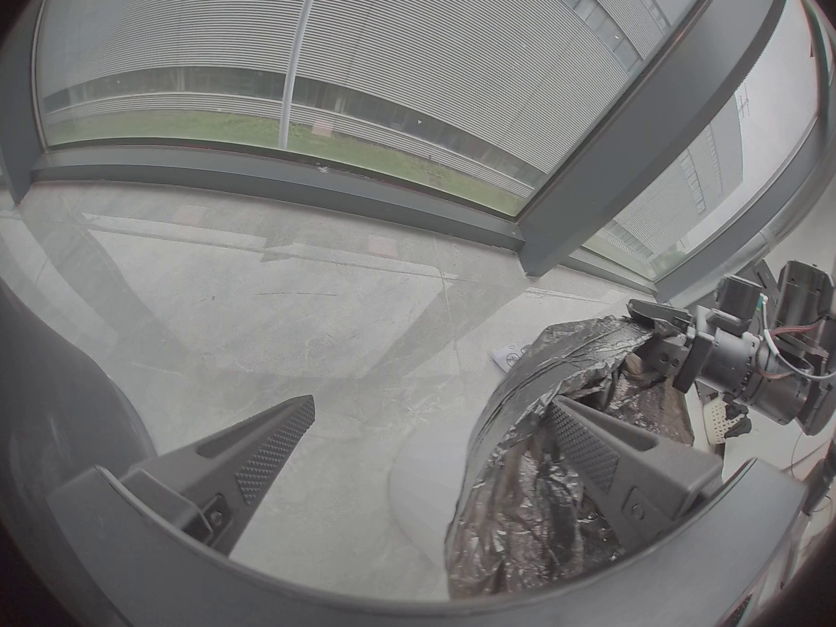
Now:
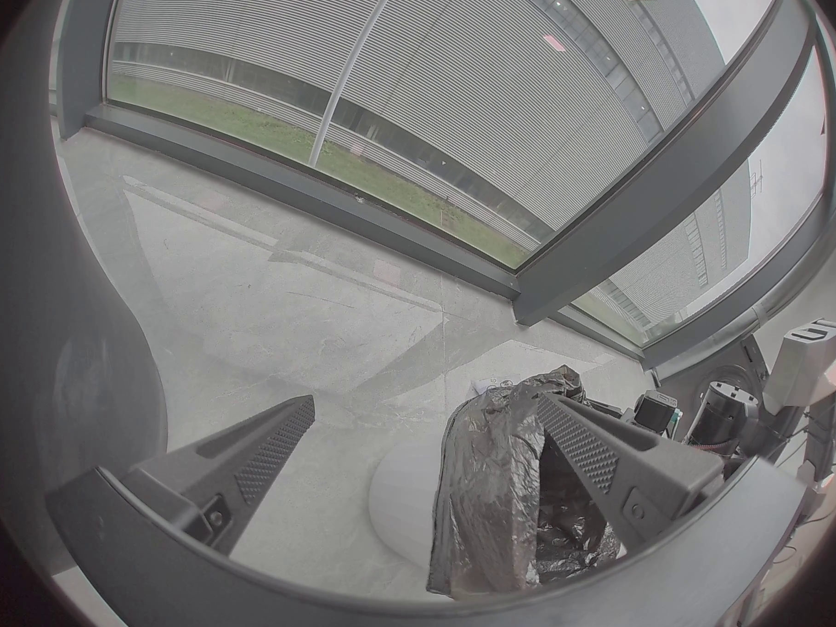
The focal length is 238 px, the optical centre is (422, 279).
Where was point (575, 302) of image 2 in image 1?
[584, 244]
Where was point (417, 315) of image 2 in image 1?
[413, 288]
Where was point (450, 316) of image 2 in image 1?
[452, 281]
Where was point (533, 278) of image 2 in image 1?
[534, 225]
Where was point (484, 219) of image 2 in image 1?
[471, 165]
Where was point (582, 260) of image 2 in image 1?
[589, 196]
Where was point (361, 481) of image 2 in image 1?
[383, 491]
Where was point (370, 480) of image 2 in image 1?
[393, 488]
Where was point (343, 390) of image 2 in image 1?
[341, 394]
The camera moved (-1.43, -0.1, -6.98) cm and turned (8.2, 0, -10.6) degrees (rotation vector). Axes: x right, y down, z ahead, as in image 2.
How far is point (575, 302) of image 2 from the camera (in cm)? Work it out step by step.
Same point in image 1: (584, 244)
Lens distortion: too large to triangulate
Depth ~ 87.6 cm
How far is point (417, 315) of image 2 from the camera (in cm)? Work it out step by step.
Same point in image 1: (413, 288)
Lens distortion: small
Corrected for the turn = (413, 288) rotated by (-8.2, 0, 10.6) degrees = (408, 320)
Shift in x = 408 - 417 = -9 px, too small to triangulate
Depth ~ 48.7 cm
